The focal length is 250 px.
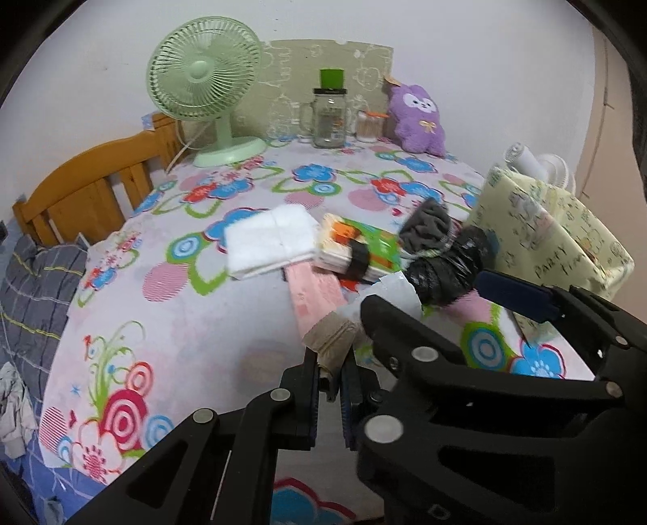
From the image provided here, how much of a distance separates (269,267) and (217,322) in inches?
2.70

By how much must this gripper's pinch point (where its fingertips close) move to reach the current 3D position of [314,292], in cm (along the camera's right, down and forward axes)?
(-0.9, -2.7, 6.4)

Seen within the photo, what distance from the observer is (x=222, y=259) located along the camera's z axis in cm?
23.5

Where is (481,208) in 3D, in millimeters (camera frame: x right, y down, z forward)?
(163, -78, 218)

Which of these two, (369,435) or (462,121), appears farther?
(462,121)

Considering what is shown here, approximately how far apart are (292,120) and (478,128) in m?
0.597

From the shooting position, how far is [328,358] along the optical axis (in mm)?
95

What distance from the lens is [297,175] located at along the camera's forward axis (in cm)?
37.9

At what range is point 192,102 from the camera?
0.302 meters

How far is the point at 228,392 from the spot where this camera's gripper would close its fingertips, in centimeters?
7.7

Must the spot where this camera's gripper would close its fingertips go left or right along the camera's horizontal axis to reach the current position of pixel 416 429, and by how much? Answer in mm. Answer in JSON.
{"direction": "right", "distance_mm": 19}

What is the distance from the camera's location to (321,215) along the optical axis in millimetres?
290

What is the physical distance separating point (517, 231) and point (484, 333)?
96 millimetres

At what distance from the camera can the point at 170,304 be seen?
19.4 cm

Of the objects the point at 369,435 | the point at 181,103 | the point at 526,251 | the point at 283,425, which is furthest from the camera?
the point at 181,103

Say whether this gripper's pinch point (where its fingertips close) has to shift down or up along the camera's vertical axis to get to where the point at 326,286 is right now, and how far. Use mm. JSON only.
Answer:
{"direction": "up", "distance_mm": 32}

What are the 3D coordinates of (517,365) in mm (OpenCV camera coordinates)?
(159, 69, 153)

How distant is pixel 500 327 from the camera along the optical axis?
0.181 metres

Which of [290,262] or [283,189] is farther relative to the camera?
[283,189]

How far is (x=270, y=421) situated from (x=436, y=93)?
0.809 m

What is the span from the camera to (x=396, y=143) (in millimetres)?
550

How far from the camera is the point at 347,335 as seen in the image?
0.103 metres

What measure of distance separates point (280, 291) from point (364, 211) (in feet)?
0.515

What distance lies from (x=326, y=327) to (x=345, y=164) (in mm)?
391

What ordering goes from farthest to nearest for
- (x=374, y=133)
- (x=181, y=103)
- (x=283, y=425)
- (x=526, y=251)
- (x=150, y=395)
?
(x=374, y=133)
(x=181, y=103)
(x=526, y=251)
(x=150, y=395)
(x=283, y=425)

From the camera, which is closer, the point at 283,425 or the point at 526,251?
the point at 283,425

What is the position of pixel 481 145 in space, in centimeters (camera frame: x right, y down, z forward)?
(53.2, -46.8, 63.7)
